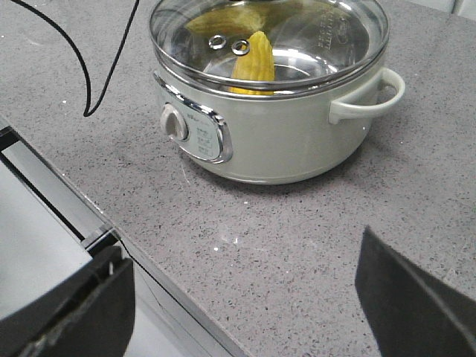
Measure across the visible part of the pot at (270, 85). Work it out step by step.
Actual size ≈ 23.1 cm
Opposite edges: (158, 92), (403, 92)
Apparent size = 403 - 158 = 245 px
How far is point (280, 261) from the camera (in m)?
0.356
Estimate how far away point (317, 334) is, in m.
0.310
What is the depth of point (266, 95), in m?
0.306
